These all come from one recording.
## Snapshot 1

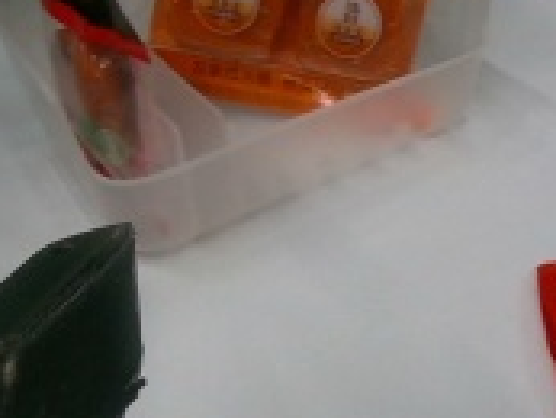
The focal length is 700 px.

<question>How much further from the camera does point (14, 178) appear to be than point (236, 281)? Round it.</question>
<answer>7 cm</answer>
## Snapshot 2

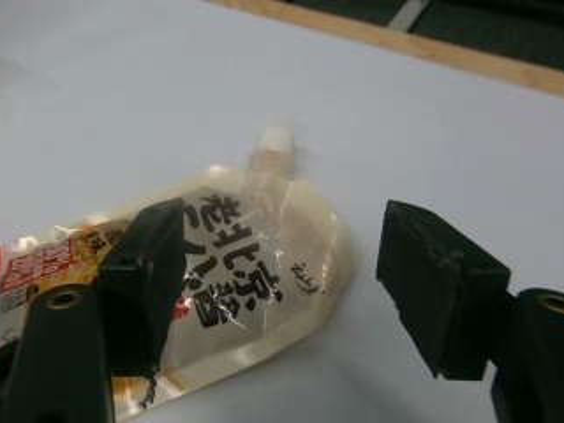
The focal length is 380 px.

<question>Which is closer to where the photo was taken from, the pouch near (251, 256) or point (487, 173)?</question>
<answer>the pouch near (251, 256)</answer>
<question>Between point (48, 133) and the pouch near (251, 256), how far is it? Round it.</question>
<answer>15 cm</answer>
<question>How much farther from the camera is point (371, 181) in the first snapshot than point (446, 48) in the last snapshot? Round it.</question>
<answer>8 cm</answer>
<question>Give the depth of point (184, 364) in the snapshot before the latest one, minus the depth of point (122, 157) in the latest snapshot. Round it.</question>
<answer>9 cm</answer>
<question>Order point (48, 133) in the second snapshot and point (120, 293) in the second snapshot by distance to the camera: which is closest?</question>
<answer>point (120, 293) in the second snapshot</answer>
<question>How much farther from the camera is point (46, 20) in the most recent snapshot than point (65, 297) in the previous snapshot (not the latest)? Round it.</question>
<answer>21 cm</answer>
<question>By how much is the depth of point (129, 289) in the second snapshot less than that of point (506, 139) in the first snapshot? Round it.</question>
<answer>32 cm</answer>
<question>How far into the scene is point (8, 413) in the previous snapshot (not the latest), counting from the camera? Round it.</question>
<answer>6 cm</answer>
